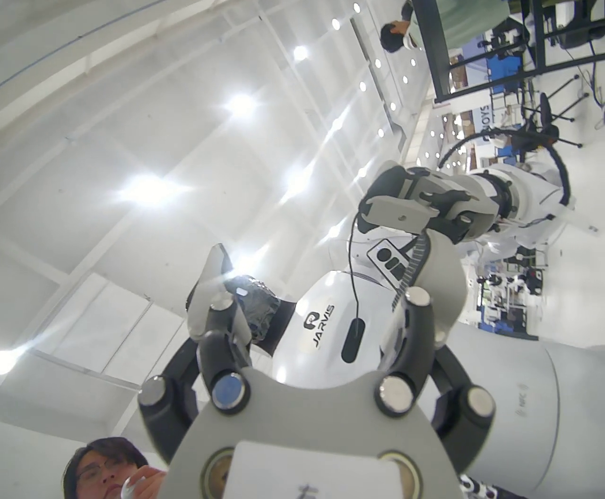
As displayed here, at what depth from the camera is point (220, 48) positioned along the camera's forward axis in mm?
3463

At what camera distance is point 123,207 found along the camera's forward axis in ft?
10.667

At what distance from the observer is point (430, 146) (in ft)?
18.289

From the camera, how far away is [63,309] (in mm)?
3078

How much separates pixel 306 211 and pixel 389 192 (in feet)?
14.666

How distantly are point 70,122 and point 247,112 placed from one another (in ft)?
8.165

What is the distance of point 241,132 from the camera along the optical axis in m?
3.808

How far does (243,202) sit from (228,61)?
2.301m

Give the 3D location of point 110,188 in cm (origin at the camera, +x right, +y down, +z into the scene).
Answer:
(-282.2, -75.8, 311.9)

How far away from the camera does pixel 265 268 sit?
14.385 ft

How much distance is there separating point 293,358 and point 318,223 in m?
4.516

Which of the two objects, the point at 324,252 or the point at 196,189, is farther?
the point at 324,252

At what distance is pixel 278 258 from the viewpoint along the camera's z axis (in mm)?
4500

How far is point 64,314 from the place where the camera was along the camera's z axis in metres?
3.089

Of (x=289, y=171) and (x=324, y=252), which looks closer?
(x=289, y=171)

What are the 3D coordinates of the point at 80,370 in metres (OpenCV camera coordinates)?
(-3.518, 2.015, 3.212)

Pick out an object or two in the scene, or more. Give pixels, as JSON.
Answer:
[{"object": "zip tie", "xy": [351, 265]}]

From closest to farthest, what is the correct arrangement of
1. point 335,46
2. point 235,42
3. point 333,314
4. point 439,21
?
1. point 333,314
2. point 439,21
3. point 235,42
4. point 335,46
